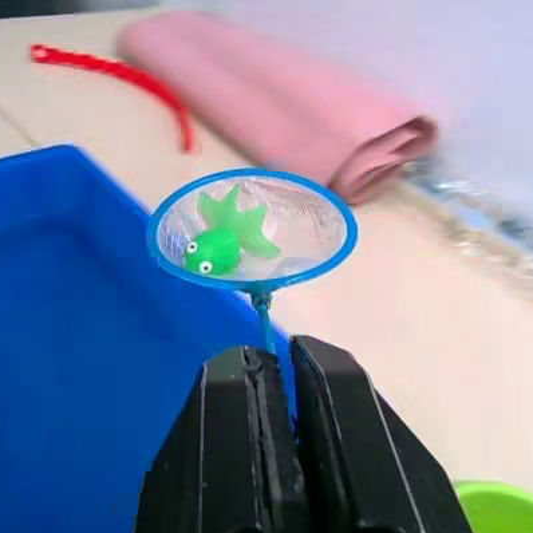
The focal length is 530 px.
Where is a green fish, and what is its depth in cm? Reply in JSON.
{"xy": [213, 253], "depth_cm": 17.4}
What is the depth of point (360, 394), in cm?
7.2
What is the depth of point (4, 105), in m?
0.595
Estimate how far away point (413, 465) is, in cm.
6.3
